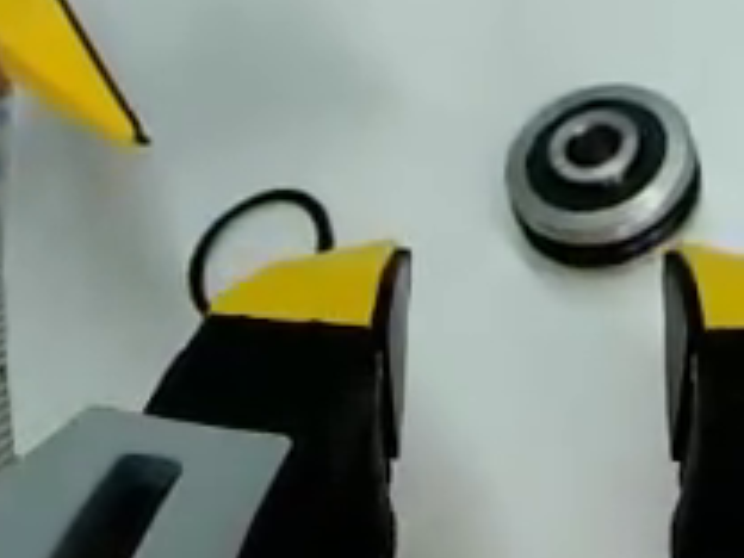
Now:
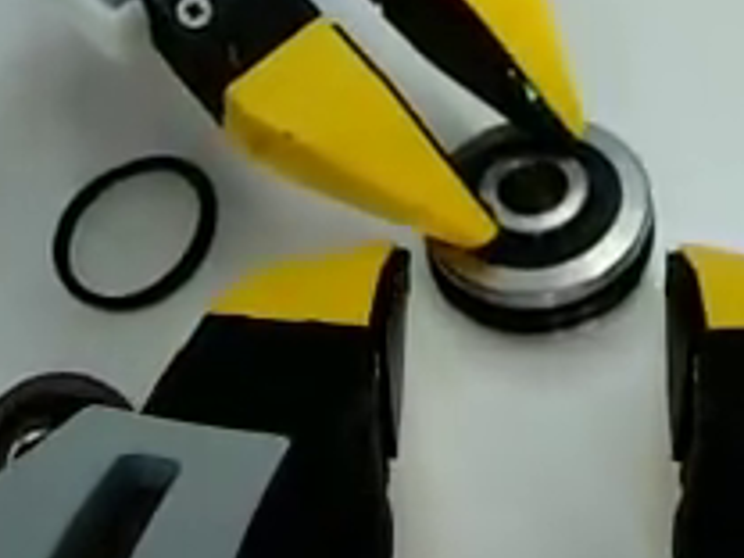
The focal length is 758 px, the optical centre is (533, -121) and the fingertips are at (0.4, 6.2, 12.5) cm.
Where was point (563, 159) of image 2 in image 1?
[616, 118]
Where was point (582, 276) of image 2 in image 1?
[642, 211]
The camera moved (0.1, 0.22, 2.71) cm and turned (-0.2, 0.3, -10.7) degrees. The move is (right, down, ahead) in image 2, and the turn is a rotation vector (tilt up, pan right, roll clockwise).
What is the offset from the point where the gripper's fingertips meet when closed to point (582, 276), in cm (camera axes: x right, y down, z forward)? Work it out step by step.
Same point in image 1: (642, 211)
Lens distortion: too large to triangulate
Depth by eye ≈ 11.3 cm
Right of the camera ≈ 0.8 cm
Down from the camera ≈ 6.6 cm
Offset = (right, down, depth) - fingertips = (0.8, 6.6, 11.3) - (0.4, 6.2, 12.5) = (0.4, 0.4, -1.2) cm
Between the fingers? yes
